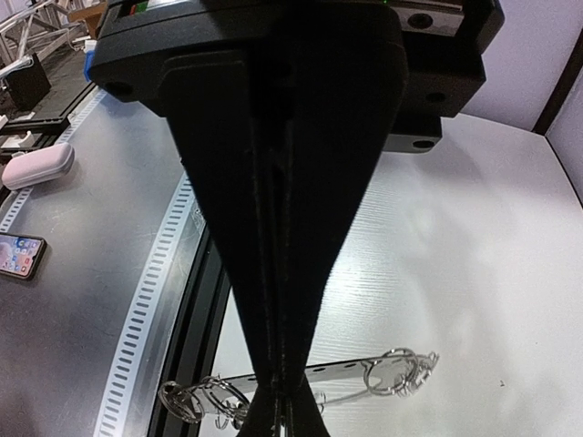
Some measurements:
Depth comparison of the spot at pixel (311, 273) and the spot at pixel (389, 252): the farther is the spot at pixel (389, 252).
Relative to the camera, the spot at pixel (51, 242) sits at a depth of 41.9 centimetres.
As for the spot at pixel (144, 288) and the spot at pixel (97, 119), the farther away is the spot at pixel (97, 119).
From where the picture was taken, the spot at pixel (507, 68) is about 56.9 centimetres away.
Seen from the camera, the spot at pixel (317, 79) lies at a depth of 4.9 centimetres.
